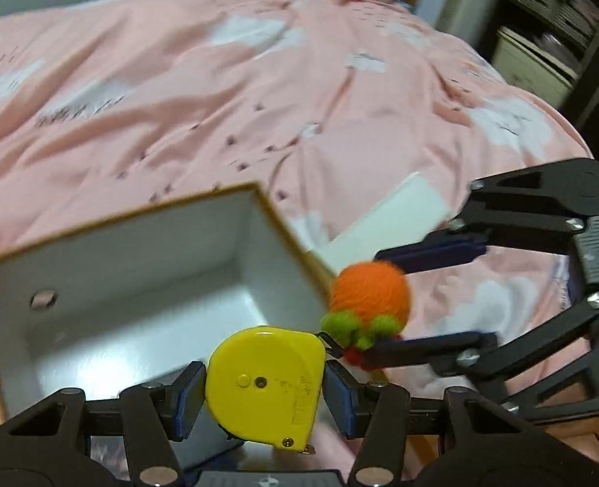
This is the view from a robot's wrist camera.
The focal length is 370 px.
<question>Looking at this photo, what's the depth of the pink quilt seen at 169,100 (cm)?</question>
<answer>Roughly 41.4 cm from the viewpoint.</answer>
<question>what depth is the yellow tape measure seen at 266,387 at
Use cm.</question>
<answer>12.1 cm.</answer>
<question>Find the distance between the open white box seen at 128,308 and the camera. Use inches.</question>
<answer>Depth: 11.0 in.</answer>
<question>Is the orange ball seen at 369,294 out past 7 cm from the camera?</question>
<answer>yes</answer>
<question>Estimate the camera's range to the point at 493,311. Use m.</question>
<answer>It's roughly 0.308 m from the lens.</answer>
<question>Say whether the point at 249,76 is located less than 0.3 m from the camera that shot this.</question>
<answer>no</answer>
